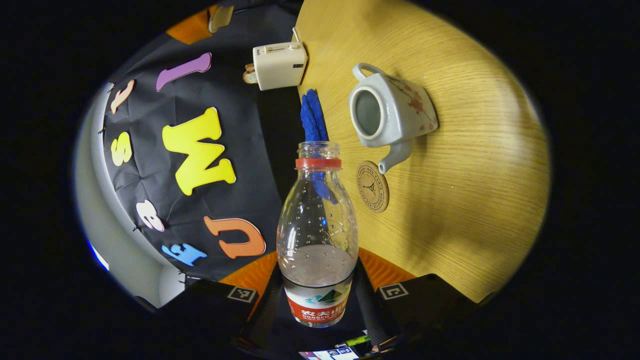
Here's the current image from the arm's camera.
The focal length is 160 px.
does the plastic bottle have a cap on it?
no, the top of the bottle is open.

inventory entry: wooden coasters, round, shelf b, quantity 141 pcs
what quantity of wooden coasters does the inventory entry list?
141 pcs

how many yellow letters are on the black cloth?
two yellow letters

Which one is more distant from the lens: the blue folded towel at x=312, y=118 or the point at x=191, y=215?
point at x=191, y=215

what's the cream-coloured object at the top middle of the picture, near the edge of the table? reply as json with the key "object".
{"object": "toaster"}

